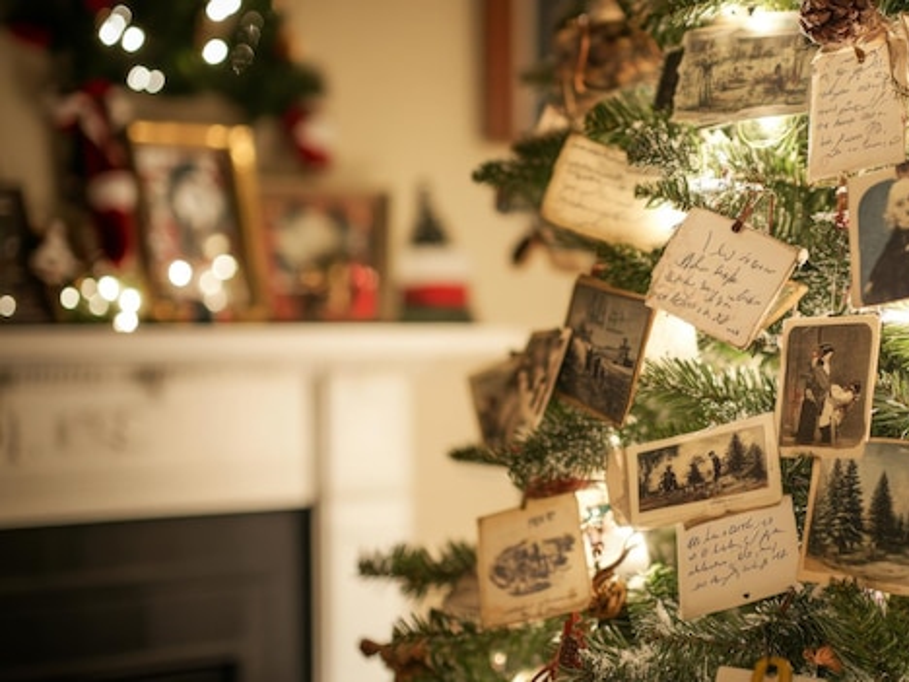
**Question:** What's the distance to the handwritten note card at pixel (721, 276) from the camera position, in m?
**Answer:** It's roughly 1.29 meters from the lens.

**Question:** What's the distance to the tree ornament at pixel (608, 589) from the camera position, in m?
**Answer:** It's roughly 1.38 meters from the lens.

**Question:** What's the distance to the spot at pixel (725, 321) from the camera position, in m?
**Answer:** It's roughly 1.29 meters from the lens.

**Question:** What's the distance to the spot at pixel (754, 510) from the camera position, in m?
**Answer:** It's roughly 1.29 meters from the lens.

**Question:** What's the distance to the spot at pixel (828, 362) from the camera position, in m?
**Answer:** It's roughly 1.25 meters from the lens.

